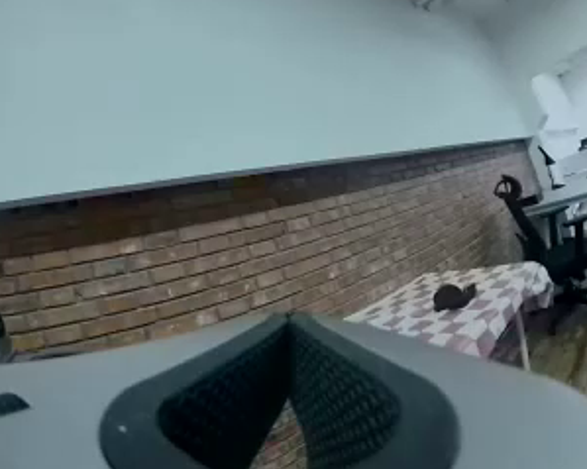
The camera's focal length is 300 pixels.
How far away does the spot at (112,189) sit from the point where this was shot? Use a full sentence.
The picture puts the spot at (112,189) at a depth of 2.7 feet.

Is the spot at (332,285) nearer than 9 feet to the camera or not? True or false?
True.

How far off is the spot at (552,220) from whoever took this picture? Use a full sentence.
The spot at (552,220) appears at a camera distance of 6.2 feet.

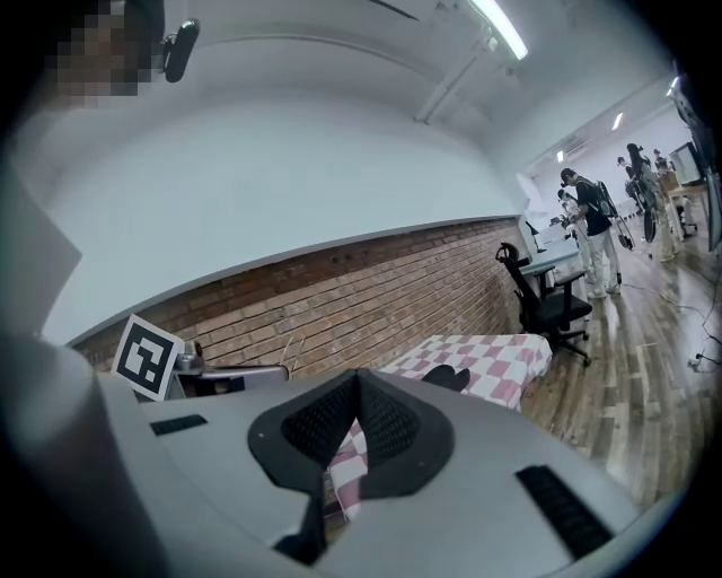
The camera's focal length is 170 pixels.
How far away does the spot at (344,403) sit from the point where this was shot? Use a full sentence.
The picture puts the spot at (344,403) at a depth of 0.3 feet.

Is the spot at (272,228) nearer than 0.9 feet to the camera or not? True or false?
False.

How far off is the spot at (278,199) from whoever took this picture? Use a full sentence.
The spot at (278,199) appears at a camera distance of 2.3 feet.

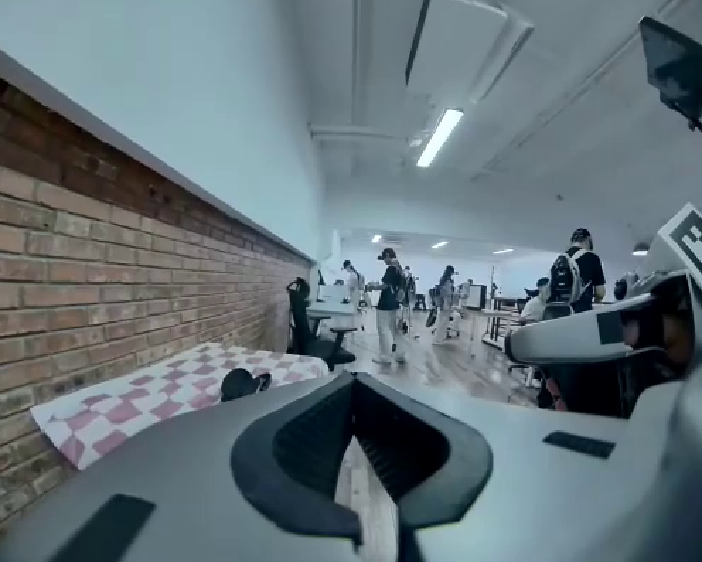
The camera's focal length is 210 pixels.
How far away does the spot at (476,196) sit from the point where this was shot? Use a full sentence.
The picture puts the spot at (476,196) at a depth of 11.8 feet.

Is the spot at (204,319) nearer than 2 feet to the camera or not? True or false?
False.

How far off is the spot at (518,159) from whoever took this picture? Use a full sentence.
The spot at (518,159) appears at a camera distance of 8.9 feet.

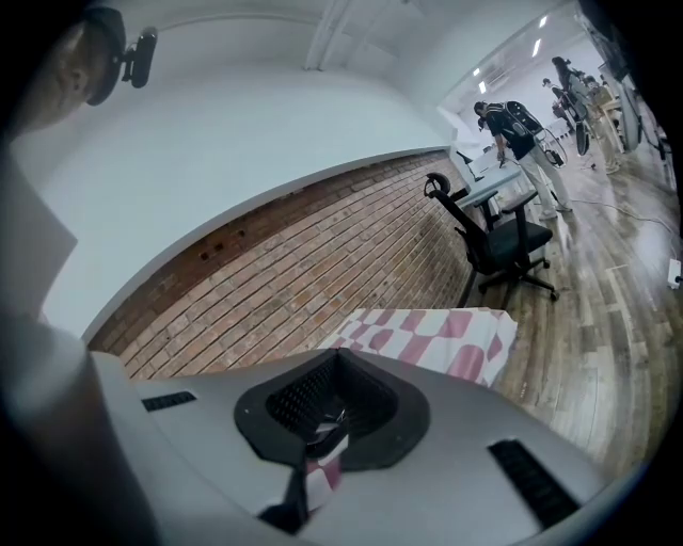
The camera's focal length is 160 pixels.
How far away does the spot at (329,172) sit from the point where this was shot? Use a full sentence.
The picture puts the spot at (329,172) at a depth of 2.6 feet.

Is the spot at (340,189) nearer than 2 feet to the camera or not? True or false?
False.

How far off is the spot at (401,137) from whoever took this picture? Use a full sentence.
The spot at (401,137) appears at a camera distance of 3.8 feet.

